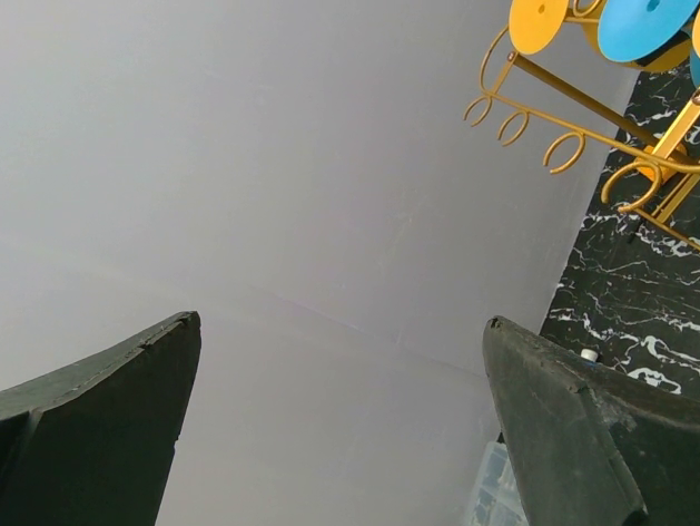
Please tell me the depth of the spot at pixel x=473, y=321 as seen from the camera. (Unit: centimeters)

Approx. 71.8 cm

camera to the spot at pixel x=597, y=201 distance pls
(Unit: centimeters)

Approx. 74.6 cm

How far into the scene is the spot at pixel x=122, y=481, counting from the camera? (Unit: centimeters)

Approx. 9.9 cm

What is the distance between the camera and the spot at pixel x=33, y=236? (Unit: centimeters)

Approx. 53.5 cm

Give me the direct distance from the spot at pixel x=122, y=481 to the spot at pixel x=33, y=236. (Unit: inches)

Approx. 21.3 in

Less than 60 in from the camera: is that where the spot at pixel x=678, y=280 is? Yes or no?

Yes

